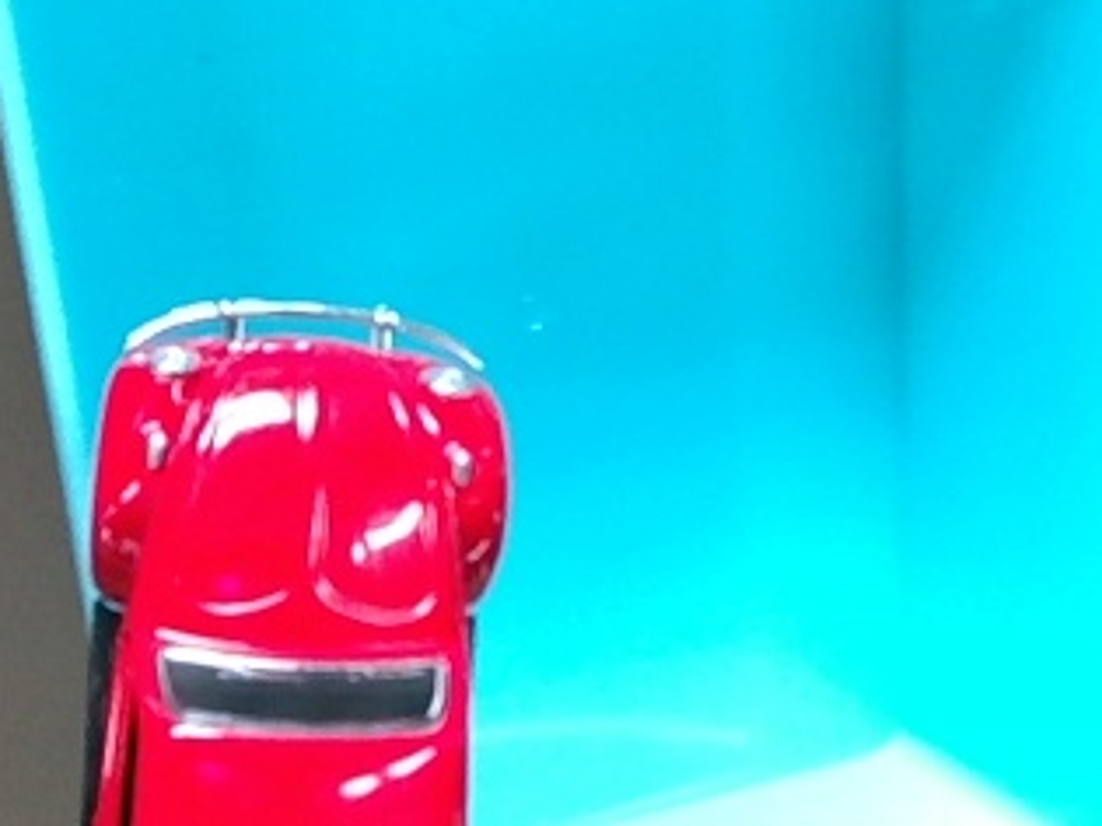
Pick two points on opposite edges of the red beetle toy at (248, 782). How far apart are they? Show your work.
True span ≈ 3.8 cm
Edges: (92, 775), (466, 793)
Span in pixels = √((466 − 92)² + (793 − 775)²) = 374 px
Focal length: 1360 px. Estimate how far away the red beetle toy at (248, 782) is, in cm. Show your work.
Depth = focal length × true span ÷ span in pixels = 1360 × 3.8 ÷ 374 = 13.8 cm
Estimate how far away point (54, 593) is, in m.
0.30
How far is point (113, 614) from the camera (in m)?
0.14
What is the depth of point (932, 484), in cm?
37.1
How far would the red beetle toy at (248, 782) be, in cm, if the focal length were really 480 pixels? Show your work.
Depth = focal length × true span ÷ span in pixels = 480 × 3.8 ÷ 374 = 4.9 cm
